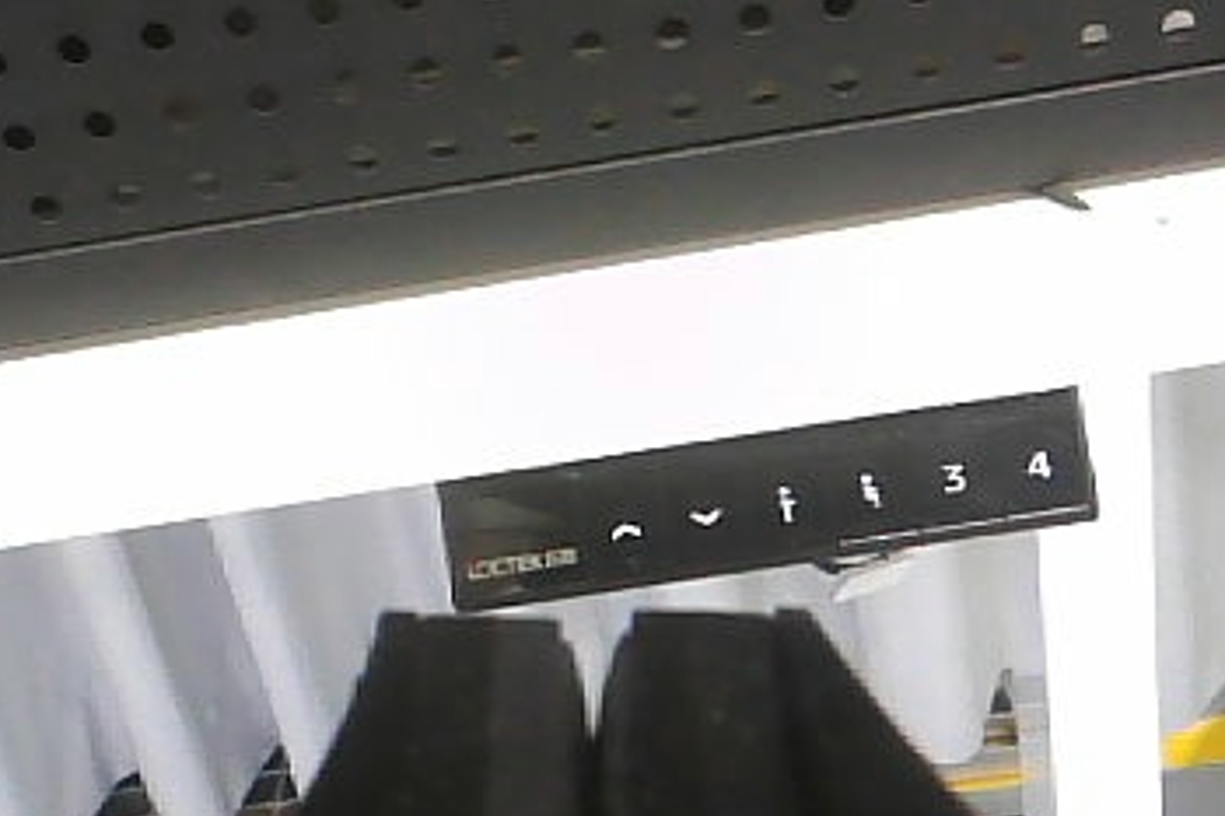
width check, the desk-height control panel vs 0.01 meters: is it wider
Yes.
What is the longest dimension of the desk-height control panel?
0.127 meters.
